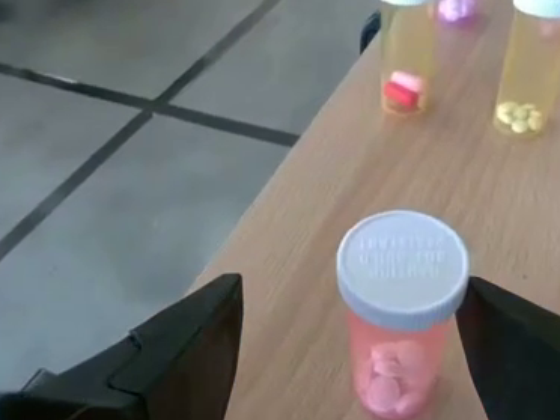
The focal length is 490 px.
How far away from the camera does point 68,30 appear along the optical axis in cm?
269.2

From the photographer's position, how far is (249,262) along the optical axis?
180 millimetres

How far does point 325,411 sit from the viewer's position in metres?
0.138

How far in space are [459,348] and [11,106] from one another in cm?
247.8

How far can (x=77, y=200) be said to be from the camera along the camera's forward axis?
1.733m

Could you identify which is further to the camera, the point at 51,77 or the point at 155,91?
the point at 51,77

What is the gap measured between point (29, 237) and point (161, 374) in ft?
5.807

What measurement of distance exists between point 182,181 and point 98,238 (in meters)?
0.333

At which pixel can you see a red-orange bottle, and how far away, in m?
(401, 313), 0.089 m

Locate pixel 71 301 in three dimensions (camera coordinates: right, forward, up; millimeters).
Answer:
(-594, 1434, -263)

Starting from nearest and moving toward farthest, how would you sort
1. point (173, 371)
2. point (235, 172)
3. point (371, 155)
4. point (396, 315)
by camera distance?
point (173, 371), point (396, 315), point (371, 155), point (235, 172)

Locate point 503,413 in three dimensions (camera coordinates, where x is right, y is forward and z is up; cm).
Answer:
(4.0, 8.5, -3.7)

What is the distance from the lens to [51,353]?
52.20 inches

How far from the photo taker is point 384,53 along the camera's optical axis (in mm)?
213

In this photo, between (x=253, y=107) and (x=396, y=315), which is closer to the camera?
(x=396, y=315)

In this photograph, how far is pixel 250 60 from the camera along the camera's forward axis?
2226mm

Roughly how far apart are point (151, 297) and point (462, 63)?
1.275m

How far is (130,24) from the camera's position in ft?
8.684
